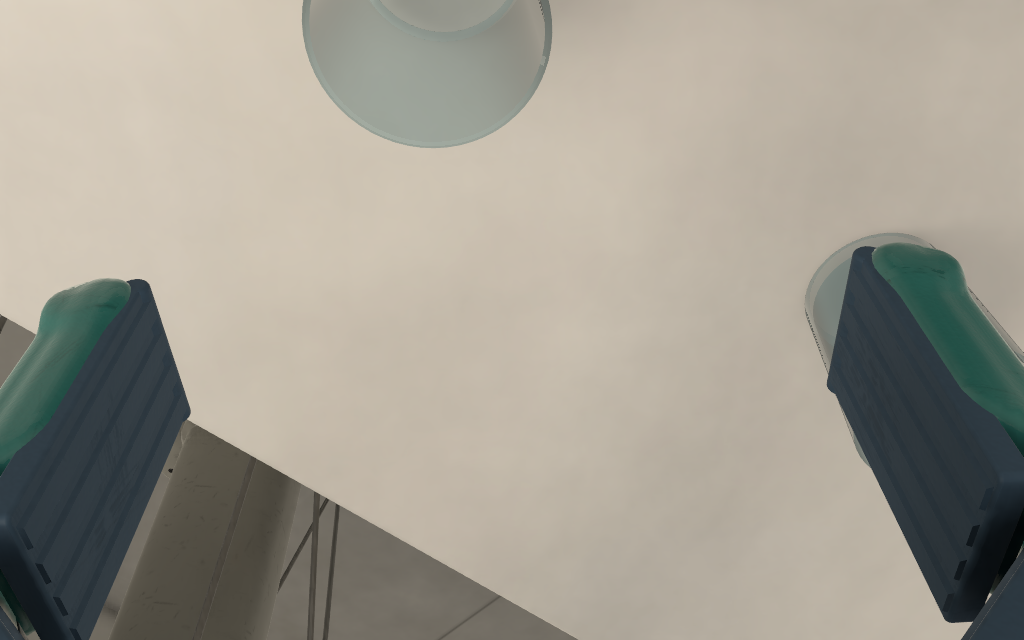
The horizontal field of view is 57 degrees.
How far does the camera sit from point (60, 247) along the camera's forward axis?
43.5cm

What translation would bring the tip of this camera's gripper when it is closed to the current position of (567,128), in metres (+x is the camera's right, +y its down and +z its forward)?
(0.025, -0.084, 0.268)

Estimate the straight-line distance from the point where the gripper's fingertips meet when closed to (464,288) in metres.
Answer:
0.317

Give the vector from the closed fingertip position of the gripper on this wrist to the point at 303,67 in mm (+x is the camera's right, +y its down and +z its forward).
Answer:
(-85, -105, 250)

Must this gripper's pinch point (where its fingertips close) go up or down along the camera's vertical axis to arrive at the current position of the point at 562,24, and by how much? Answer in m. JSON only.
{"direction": "up", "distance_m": 0.120}

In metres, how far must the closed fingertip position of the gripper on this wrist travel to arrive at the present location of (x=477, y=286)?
0.317

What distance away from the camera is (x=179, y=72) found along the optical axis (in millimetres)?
387

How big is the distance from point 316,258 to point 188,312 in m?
0.073

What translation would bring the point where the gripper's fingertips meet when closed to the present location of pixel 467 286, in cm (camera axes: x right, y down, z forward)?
(-2.0, -1.7, 31.6)

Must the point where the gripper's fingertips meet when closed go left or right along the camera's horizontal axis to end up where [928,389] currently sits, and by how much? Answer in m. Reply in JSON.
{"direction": "right", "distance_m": 0.049}

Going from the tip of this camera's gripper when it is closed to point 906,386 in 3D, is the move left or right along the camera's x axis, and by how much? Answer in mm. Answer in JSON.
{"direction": "right", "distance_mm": 49}

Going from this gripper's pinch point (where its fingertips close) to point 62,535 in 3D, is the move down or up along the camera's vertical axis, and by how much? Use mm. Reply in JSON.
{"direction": "down", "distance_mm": 22}

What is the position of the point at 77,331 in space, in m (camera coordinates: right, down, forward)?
(-0.055, 0.001, 0.118)

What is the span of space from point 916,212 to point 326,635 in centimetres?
88.3

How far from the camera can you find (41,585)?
0.101 metres

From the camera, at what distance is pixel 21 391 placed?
0.110 metres

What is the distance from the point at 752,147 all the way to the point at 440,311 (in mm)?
165

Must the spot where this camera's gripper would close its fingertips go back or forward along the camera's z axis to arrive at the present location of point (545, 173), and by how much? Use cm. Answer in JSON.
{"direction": "forward", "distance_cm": 28.1}

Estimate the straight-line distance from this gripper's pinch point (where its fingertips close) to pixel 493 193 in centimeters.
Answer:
29.2

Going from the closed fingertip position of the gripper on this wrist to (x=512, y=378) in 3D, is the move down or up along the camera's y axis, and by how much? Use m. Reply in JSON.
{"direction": "down", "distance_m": 0.029}
